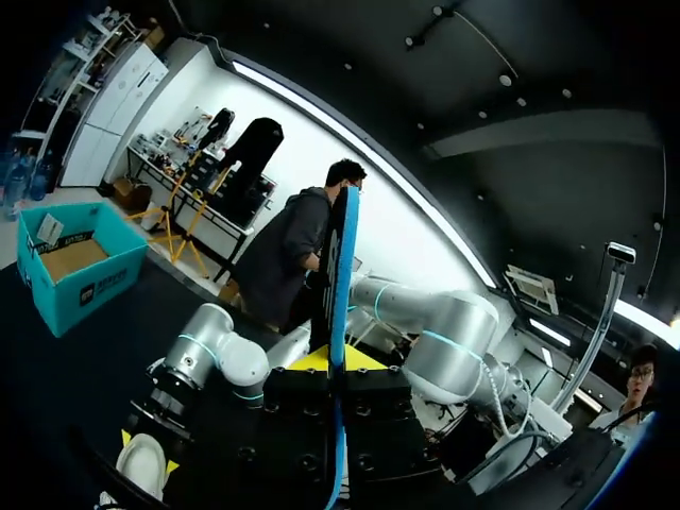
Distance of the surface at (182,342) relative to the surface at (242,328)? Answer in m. 0.50
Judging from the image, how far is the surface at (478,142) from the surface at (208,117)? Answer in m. 3.51
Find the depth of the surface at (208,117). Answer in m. 2.39
